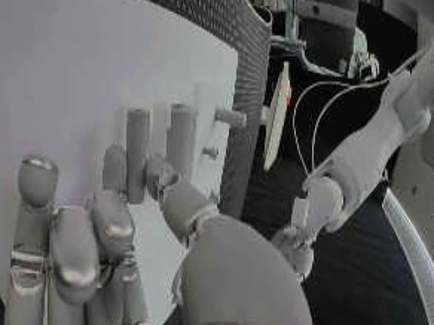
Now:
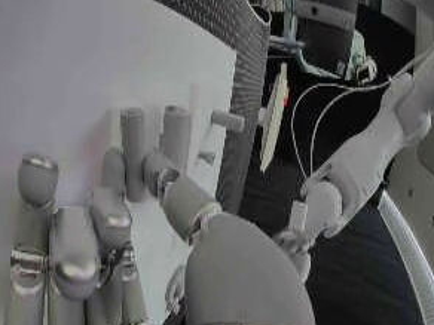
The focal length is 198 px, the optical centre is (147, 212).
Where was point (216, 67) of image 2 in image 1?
[218, 67]
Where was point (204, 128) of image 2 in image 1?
[208, 125]
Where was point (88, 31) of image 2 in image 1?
[99, 35]
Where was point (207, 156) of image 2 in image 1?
[211, 152]
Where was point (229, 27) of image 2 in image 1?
[230, 28]
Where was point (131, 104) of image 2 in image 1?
[134, 105]
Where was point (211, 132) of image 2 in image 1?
[215, 129]
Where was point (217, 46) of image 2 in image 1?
[219, 47]
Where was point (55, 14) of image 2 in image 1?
[70, 19]
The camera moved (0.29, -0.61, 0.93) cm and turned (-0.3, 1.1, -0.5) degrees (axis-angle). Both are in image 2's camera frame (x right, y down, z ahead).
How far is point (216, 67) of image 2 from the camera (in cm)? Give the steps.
Same point in image 1: (218, 67)
Lens distortion: too large to triangulate
Estimated depth ≈ 23.3 cm
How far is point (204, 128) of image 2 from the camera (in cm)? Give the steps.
Same point in image 1: (208, 125)
Lens distortion: too large to triangulate
Estimated depth ≈ 24.4 cm
